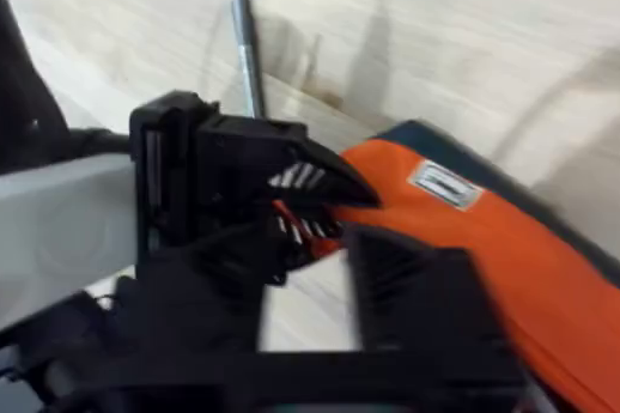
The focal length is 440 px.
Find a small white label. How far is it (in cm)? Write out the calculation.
Position in the image: (435, 178)
Opposite edges: (415, 169), (474, 200)
Apparent size = √((474 - 415)² + (200 - 169)²) = 67 px
Physical size ≈ 3.8 cm
Depth = focal length · physical size / apparent size = 440 · 3.8 / 67 = 25.0 cm
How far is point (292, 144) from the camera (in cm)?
21.3
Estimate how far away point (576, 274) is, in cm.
22.7
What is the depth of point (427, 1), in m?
0.286
